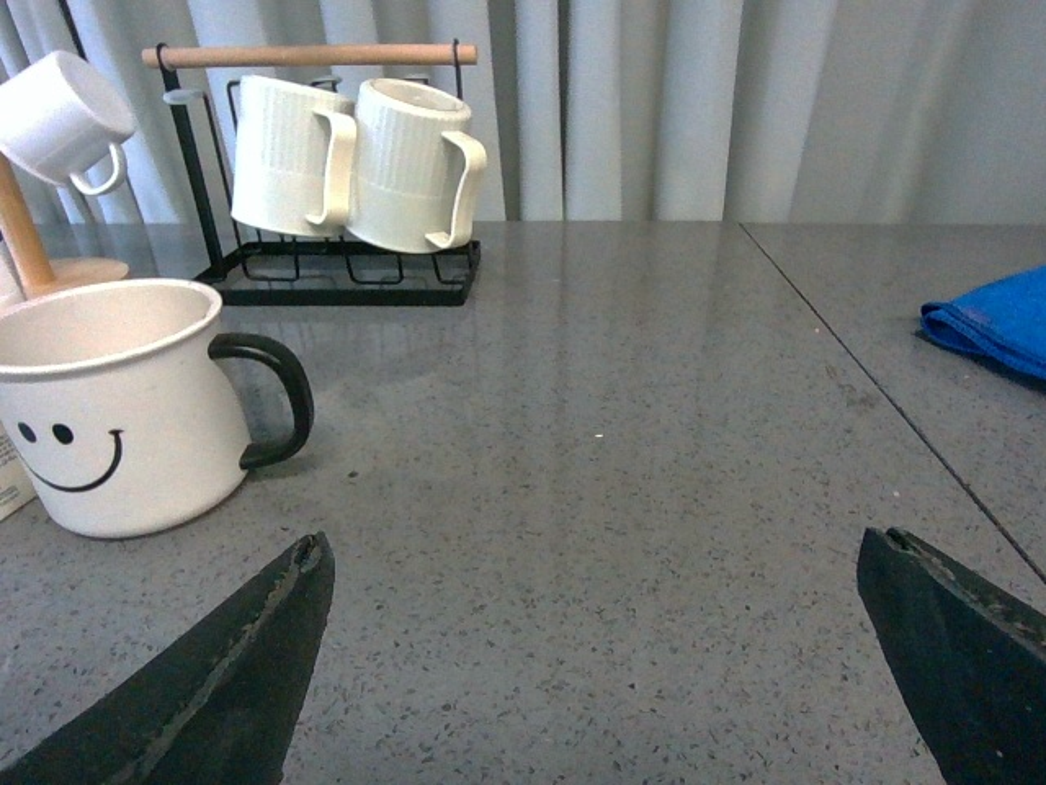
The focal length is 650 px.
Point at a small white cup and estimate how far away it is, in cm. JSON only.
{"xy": [67, 121], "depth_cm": 45.7}
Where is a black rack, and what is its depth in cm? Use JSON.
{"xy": [285, 270], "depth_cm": 58.6}
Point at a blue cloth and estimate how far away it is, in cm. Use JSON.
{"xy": [997, 319], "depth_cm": 41.4}
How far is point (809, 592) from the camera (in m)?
0.252
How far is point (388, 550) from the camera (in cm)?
27.4
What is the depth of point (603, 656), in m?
0.227
